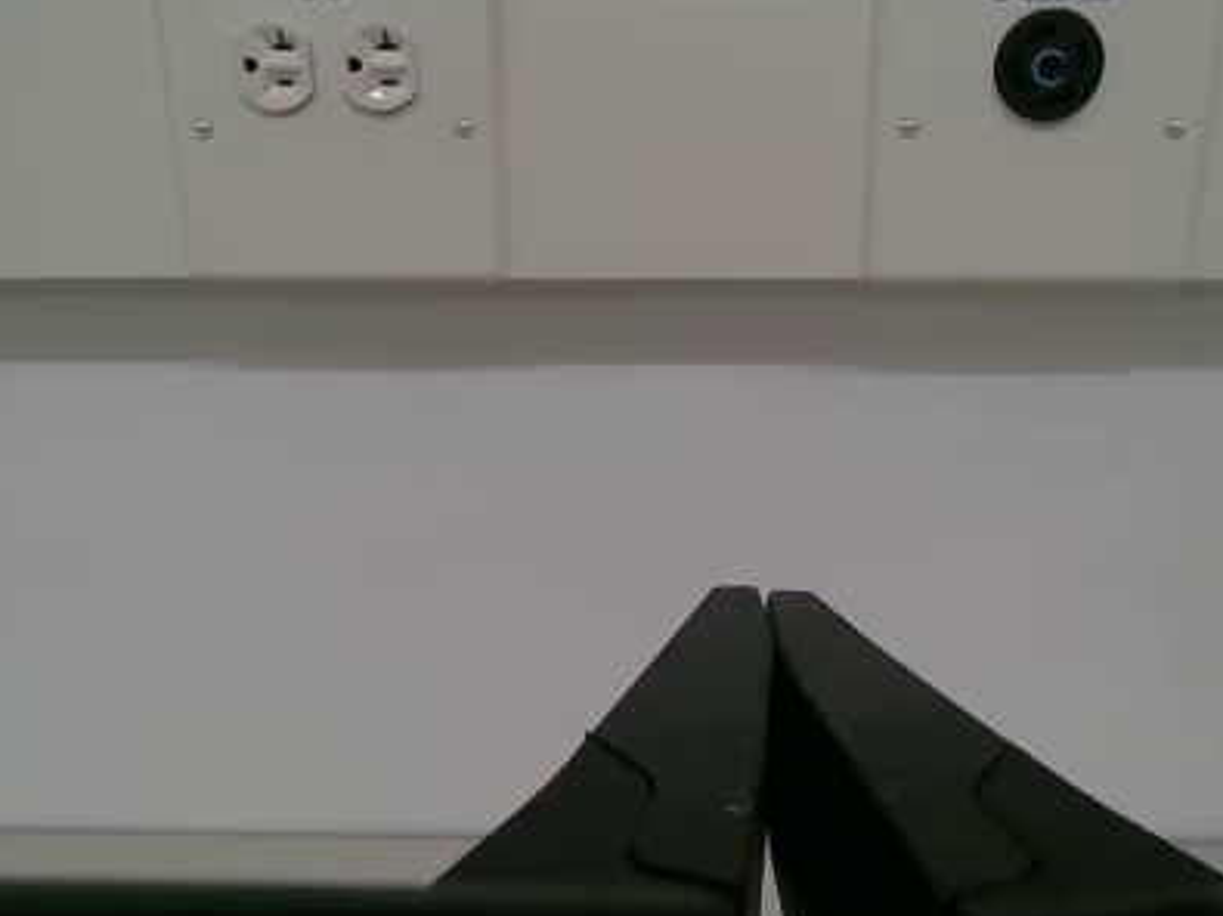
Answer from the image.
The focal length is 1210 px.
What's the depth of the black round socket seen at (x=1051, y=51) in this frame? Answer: Roughly 38.2 centimetres.
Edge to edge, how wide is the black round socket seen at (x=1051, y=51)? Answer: Just about 3.5 centimetres.
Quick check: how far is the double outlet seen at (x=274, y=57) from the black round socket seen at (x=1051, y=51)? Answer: Somewhere around 24.8 centimetres.
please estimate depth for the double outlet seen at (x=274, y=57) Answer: About 38.4 centimetres.
